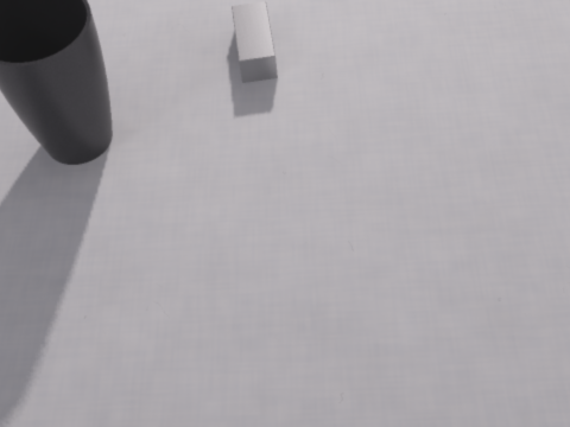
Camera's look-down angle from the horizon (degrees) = 55
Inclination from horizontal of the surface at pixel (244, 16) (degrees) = 0
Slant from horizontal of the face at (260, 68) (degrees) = 90
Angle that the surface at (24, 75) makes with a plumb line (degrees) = 1
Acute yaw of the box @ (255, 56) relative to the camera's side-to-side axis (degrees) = 83
